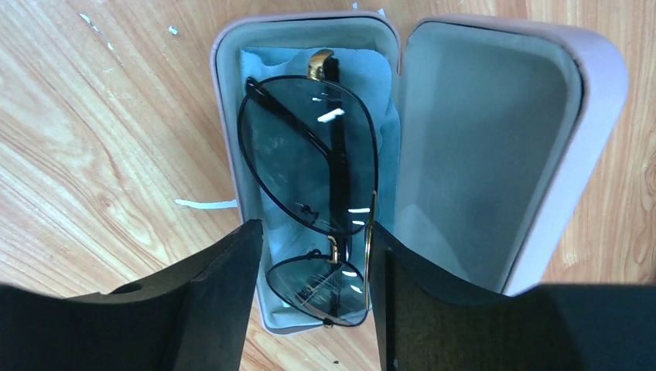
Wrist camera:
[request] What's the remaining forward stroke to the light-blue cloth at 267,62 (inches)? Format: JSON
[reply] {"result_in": 1.0}
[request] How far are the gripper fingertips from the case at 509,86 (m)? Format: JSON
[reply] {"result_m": 0.095}
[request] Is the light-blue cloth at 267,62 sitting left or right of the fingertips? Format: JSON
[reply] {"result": "left"}
